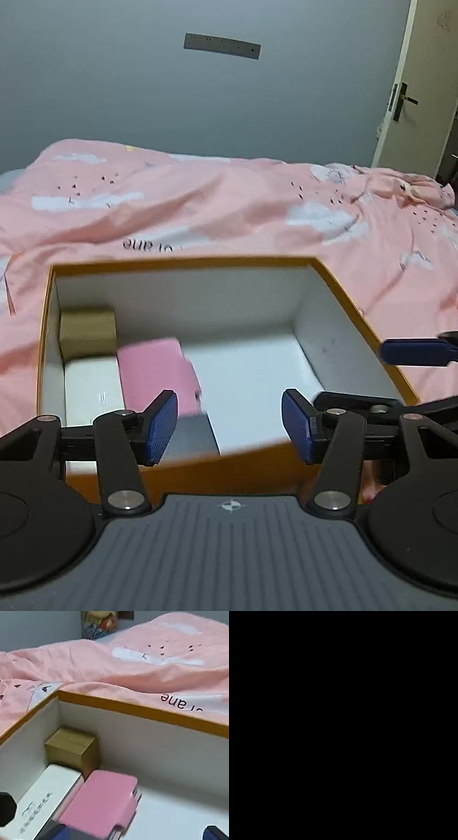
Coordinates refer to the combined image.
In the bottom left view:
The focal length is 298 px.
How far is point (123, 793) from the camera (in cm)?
36.1
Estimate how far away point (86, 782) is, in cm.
38.7
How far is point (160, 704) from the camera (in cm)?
51.0
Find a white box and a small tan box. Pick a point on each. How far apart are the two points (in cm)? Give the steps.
White box: pixel (47, 800), depth ~ 34.4 cm
Small tan box: pixel (71, 749), depth ~ 37.2 cm
Gap in the image plane ~ 6.7 cm
Depth gap = 37.2 - 34.4 = 2.8 cm
Total distance = sqrt(gap in the image plane**2 + depth gap**2) = sqrt(6.7**2 + 2.8**2) = 7.3 cm
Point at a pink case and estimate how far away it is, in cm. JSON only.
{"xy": [102, 806], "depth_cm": 34.9}
